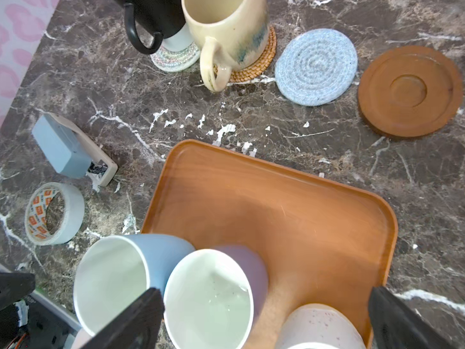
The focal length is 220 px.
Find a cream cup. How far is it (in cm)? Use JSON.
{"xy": [227, 21], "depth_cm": 23.2}
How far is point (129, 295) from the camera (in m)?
0.234
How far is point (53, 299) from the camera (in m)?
0.336
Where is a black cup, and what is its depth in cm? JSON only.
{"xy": [154, 8], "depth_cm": 27.6}
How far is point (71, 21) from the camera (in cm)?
44.1
